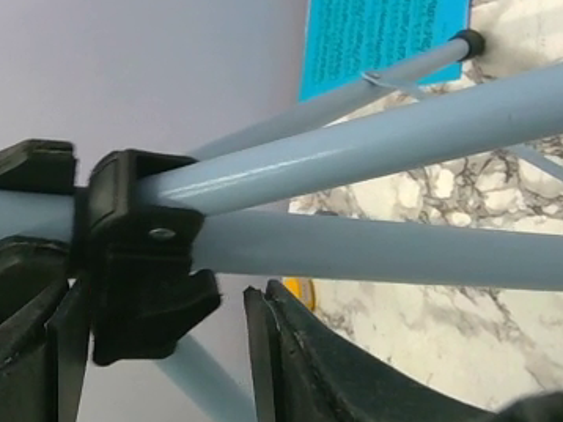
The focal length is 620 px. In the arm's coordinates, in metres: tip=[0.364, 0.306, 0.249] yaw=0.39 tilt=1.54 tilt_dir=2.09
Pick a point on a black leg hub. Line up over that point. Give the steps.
Black leg hub: at (137, 251)
Going straight down, the gripper lands at: (172, 294)
Gap right in the picture ~ 0.003 m
Gap up in the picture ~ 0.010 m
Picture right, in the arm's axes = (cos(yaw), sin(yaw)) = (cos(0.39), sin(0.39)) = (0.925, 0.380)
Picture up, in the arm's axes = (-sin(yaw), cos(yaw)) = (-0.380, 0.925)
Move = gap right * picture right + gap up * picture up = 0.003 * (0.925, 0.380) + 0.010 * (-0.380, 0.925) = (-0.001, 0.010) m
Goal = tip + move = (0.364, 0.306) + (-0.001, 0.010) = (0.363, 0.316) m
Distance to move = sqrt((-0.001)**2 + 0.010**2) = 0.010 m
Lined up already (within 0.02 m)? 0.010 < 0.02, so yes
